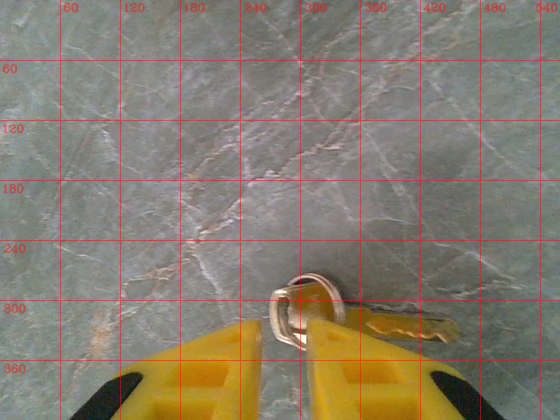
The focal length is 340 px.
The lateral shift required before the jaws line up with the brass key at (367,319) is 0.024 meters right.
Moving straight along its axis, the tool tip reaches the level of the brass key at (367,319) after 0.006 meters.
